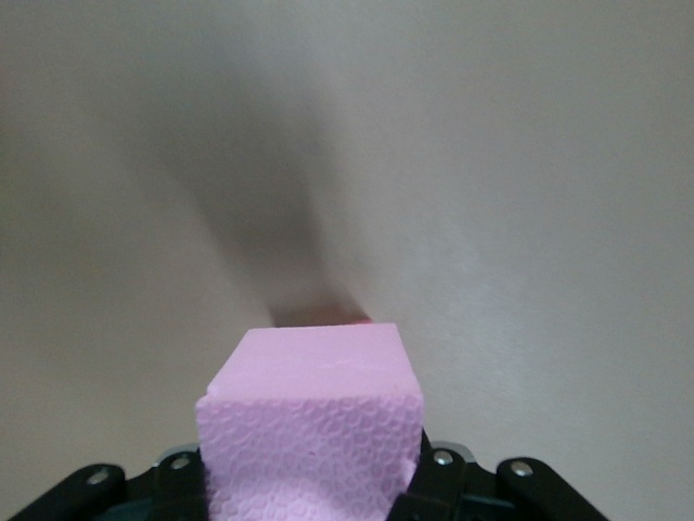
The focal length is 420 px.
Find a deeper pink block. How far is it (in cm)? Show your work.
Location: (309, 417)
Edge pixels: (197, 422), (421, 422)
Span in the image = 421 - 197 = 224 px
Real span ≈ 6.0 cm
Depth = focal length * real span / span in the image = 420 * 6.0 / 224 = 11.2 cm
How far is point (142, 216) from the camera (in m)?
0.308
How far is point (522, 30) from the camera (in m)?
0.281
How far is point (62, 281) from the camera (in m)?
0.317
